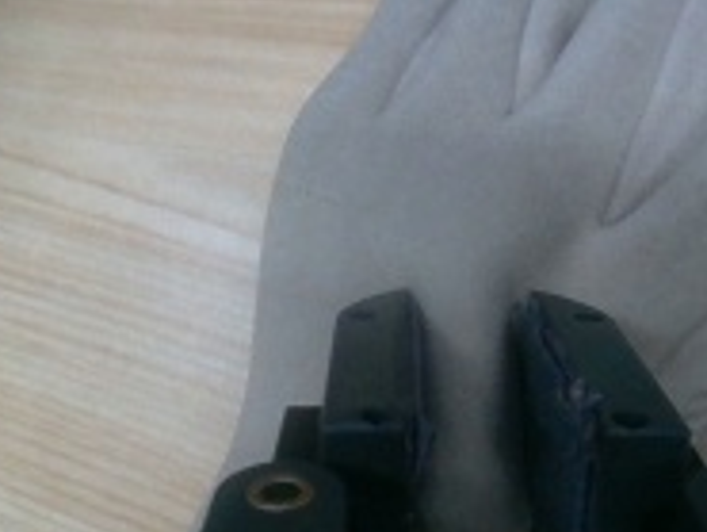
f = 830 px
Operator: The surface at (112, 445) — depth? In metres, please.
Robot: The surface at (112, 445) sits 0.155 metres from the camera.
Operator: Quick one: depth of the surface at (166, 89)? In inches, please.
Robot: The range from the camera to the surface at (166, 89) is 7.8 inches.
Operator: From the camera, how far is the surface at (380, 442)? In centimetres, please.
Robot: The surface at (380, 442) sits 7.5 centimetres from the camera.
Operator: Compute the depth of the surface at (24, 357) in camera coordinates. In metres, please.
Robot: The estimated depth of the surface at (24, 357) from the camera is 0.169 metres.
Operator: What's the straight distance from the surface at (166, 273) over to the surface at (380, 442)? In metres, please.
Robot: The direct distance between the surface at (166, 273) and the surface at (380, 442) works out to 0.107 metres.
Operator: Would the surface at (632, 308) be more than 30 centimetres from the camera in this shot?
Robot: No.
